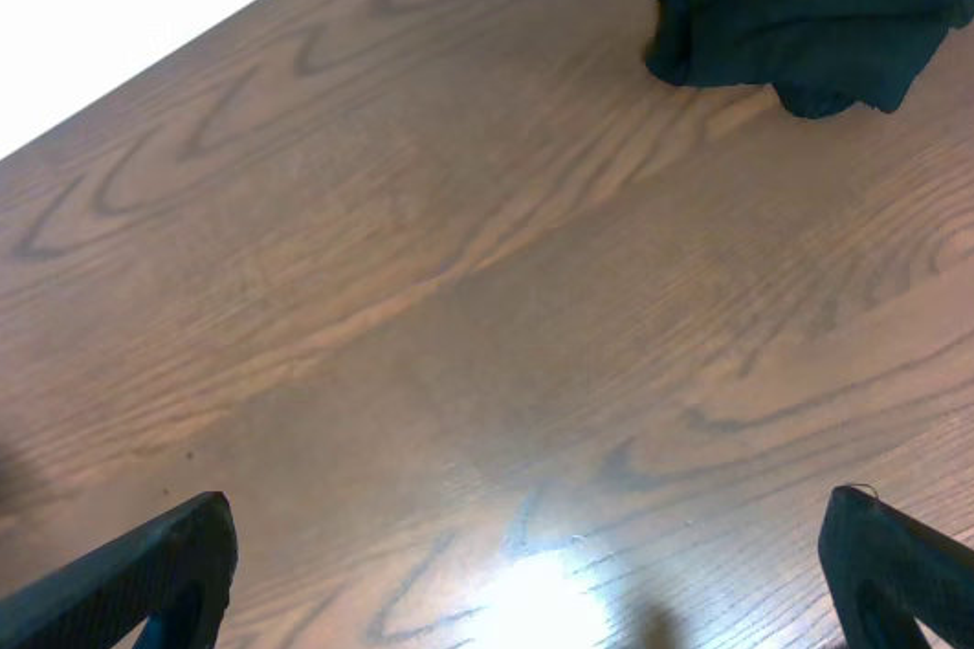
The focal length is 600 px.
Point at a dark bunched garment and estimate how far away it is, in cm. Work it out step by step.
Position in the image: (804, 44)
Edge pixels: (646, 55), (932, 55)
Size in the image = 932 - 646 = 286 px
Real size ≈ 20.7 cm
Depth = focal length × real size / size in the image = 600 × 20.7 / 286 = 43.4 cm
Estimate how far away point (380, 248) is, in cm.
52.3
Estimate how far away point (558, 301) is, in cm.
49.2
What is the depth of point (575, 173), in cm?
50.3
